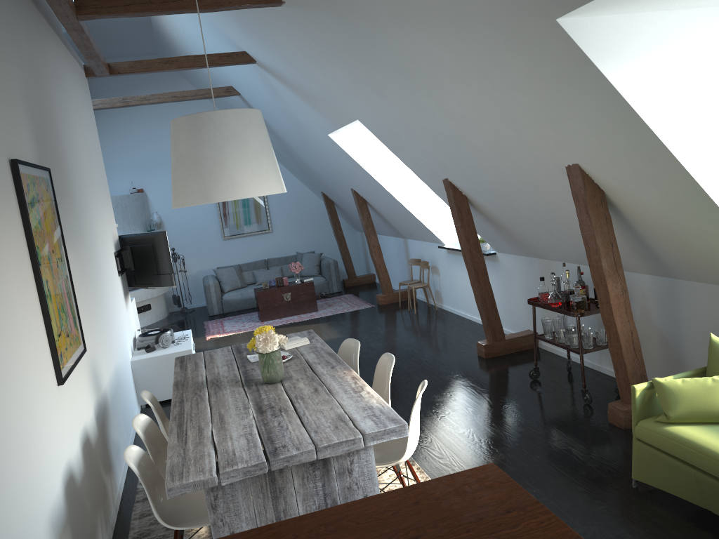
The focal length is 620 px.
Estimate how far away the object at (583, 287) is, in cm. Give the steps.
Edges: (578, 267), (588, 306)
Real size ≈ 33.3 cm
Size in the image = √((588 - 578)² + (306 - 267)²) = 40 px
Depth = focal length · real size / size in the image = 620 · 33.3 / 40 = 516.1 cm
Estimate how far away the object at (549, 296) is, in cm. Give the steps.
Edges: (537, 297), (563, 299)
Real size ≈ 22.0 cm
Size in the image = √((563 - 537)² + (299 - 297)²) = 26 px
Depth = focal length · real size / size in the image = 620 · 22.0 / 26 = 524.6 cm
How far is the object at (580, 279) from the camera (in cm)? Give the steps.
Edges: (579, 266), (579, 294)
Real size ≈ 22.7 cm
Size in the image = 294 - 266 = 28 px
Depth = focal length · real size / size in the image = 620 · 22.7 / 28 = 502.6 cm
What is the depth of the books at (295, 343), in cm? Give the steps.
Edges: (283, 348), (309, 341)
Real size ≈ 20.7 cm
Size in the image = √((309 - 283)² + (348 - 341)²) = 27 px
Depth = focal length · real size / size in the image = 620 · 20.7 / 27 = 475.3 cm
